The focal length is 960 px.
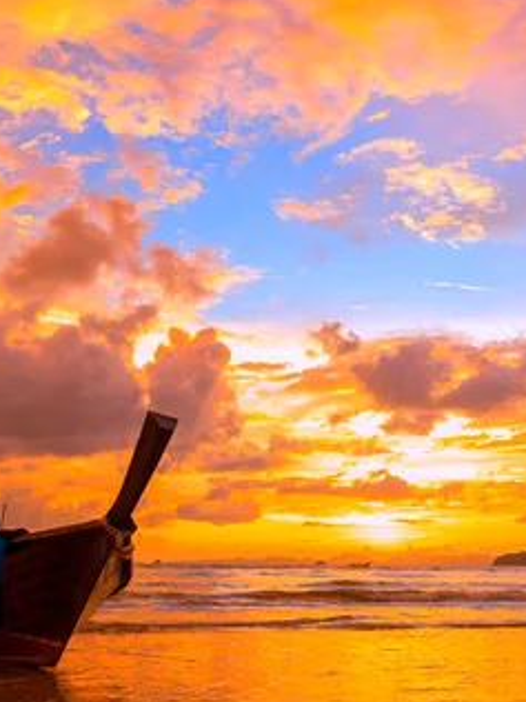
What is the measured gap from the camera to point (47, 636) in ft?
51.9

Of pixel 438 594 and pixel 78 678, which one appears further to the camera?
pixel 438 594

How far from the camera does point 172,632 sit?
2594cm

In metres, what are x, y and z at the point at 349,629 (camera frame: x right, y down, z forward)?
(2.44, 7.96, 27.07)

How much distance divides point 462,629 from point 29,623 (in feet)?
50.4

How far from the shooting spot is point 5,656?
16465 mm

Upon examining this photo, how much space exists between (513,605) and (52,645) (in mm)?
30743

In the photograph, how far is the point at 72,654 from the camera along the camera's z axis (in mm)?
19415

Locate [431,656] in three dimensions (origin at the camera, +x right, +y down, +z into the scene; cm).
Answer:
(333, 611, 1908)

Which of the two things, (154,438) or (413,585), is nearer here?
(154,438)

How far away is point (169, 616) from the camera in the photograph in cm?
3273

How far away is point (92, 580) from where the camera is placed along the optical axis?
1553 cm

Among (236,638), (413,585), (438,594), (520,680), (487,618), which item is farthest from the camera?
(413,585)

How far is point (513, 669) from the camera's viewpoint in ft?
55.2

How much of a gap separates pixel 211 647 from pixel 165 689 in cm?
744

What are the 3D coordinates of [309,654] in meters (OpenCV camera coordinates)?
(0.94, 6.20, 19.31)

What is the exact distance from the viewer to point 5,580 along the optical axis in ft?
53.4

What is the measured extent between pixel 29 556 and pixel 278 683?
476 cm

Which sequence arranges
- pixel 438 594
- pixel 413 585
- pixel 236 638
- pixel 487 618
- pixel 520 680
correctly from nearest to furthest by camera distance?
pixel 520 680 < pixel 236 638 < pixel 487 618 < pixel 438 594 < pixel 413 585

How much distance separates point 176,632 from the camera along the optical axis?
85.0 feet

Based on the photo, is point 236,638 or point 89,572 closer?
point 89,572

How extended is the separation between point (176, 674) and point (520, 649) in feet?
29.2

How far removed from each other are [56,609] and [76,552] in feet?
3.50
